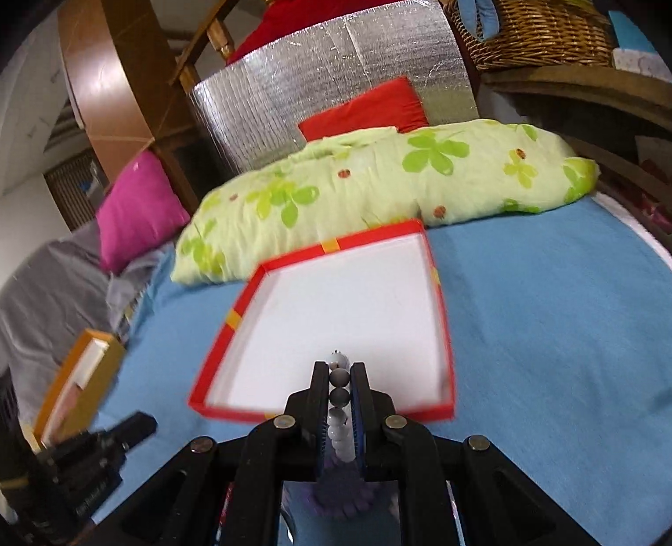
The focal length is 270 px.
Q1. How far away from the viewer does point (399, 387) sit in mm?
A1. 205mm

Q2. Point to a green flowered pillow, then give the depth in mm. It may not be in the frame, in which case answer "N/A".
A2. (375, 186), 358mm

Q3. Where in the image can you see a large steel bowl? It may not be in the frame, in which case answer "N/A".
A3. N/A

